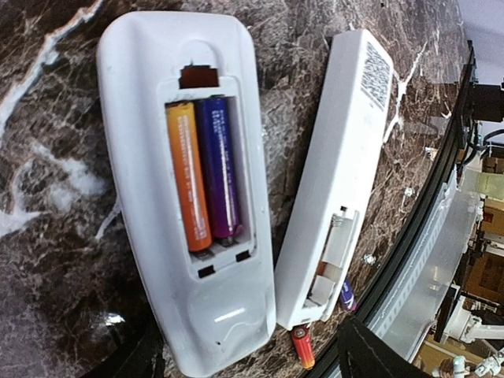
Would the orange-red battery near 300,334 need a longer hook than the orange battery near 183,135 to pull it in to the camera?
Answer:
yes
Suppose the orange-red battery near 300,334 and the orange battery near 183,135 were shifted, keeping their distances from the camera, so it looked straight through both. Which would be in front, the orange-red battery near 300,334 or the orange battery near 183,135?
Answer:
the orange battery
Would 'it's to the left of the orange-red battery near 300,334' be a correct hint for locating the orange battery near 183,135 in this photo?
Answer:
yes
Using column numbers that increase to the right, is the column of the orange-red battery near 300,334 the bigger number compared with the orange battery near 183,135?
Answer:
yes
